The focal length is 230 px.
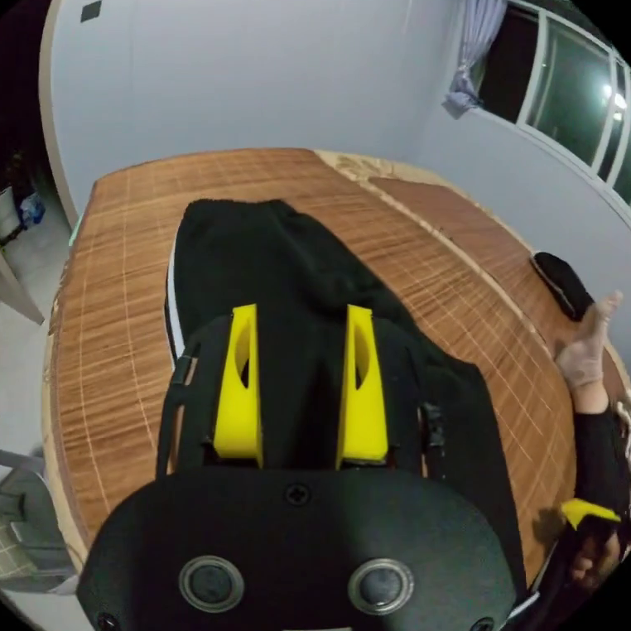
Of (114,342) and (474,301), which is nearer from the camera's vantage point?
(114,342)

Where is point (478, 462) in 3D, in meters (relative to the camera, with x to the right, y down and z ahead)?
(0.229, 0.201, 0.239)

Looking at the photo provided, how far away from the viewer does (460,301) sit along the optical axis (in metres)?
0.458

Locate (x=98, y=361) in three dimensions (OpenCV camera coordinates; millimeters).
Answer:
(-282, 62, 216)

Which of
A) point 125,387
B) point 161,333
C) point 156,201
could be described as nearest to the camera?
point 125,387

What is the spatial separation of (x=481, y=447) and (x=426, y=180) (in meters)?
1.348

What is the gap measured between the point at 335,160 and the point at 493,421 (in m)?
1.067

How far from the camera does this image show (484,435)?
266 millimetres

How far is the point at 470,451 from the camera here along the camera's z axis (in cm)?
24.7

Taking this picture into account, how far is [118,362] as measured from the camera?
0.746ft

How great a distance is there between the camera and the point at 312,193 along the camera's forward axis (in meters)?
0.635

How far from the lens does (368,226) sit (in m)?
0.569

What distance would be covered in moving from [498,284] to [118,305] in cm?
89.0

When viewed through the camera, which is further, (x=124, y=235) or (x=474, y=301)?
(x=474, y=301)

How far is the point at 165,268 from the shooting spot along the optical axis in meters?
0.345

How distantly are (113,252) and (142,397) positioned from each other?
0.322 meters

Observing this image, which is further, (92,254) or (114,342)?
(92,254)

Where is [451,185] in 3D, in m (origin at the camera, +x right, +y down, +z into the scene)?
(0.928, -0.861, 1.272)

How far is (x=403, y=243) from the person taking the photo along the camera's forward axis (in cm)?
55.1

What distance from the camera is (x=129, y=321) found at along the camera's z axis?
0.267 m

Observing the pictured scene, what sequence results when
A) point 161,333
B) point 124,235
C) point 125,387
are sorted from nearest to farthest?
point 125,387 < point 161,333 < point 124,235

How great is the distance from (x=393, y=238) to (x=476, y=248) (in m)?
0.371

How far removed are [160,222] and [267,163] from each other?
49.4 centimetres
